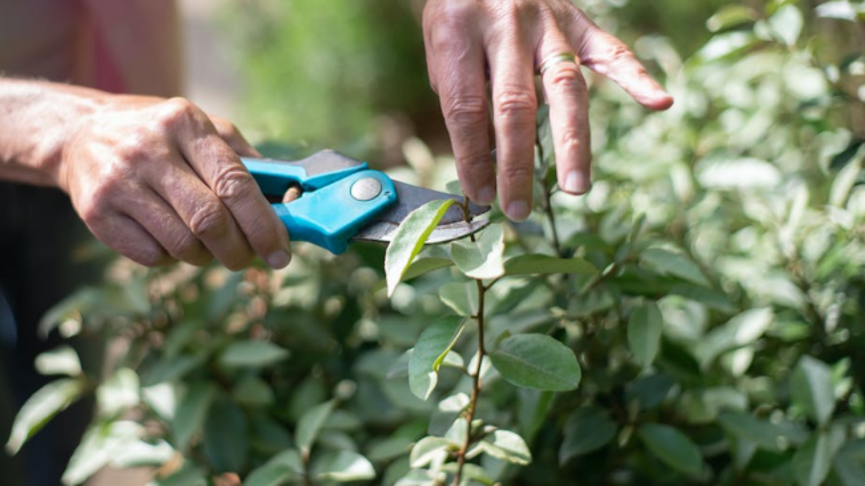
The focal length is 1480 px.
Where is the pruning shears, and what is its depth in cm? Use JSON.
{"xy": [349, 203], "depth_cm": 68.5}
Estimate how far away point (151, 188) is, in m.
0.66
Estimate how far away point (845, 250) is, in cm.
84.4
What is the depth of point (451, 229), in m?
0.66
